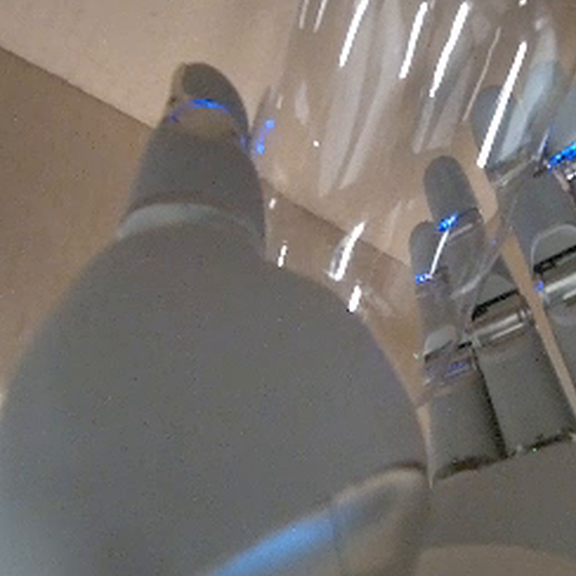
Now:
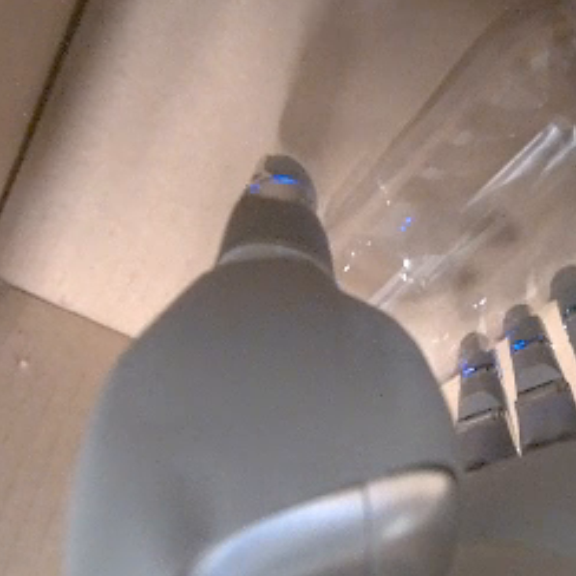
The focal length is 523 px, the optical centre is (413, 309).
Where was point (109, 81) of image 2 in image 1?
out of view
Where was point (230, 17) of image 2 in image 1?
out of view
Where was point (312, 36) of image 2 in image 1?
out of view
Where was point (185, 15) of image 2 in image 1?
out of view
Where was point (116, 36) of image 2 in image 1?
out of view
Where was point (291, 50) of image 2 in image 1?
out of view
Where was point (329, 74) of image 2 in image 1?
out of view
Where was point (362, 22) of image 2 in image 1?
out of view
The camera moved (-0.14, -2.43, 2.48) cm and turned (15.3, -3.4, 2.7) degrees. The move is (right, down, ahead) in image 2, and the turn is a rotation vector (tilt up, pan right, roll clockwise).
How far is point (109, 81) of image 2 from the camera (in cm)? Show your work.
Match in image 1: out of view, so can't triangulate
Depth ~ 15.7 cm
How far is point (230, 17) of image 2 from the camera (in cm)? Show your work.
Match in image 1: out of view, so can't triangulate
Depth ~ 15.0 cm
